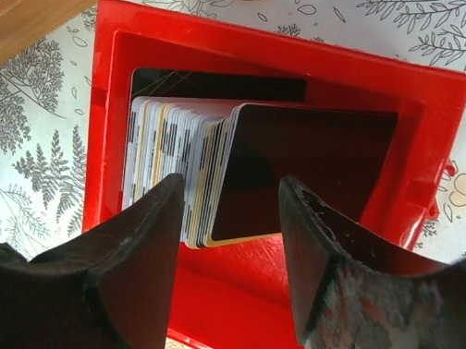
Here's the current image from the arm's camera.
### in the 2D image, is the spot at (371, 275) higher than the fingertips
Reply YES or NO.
NO.

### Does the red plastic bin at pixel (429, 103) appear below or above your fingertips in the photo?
Above.

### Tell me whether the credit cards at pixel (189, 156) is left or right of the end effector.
left

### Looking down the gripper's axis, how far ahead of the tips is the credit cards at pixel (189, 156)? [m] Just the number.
0.006

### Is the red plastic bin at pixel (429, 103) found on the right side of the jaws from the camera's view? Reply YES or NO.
YES.

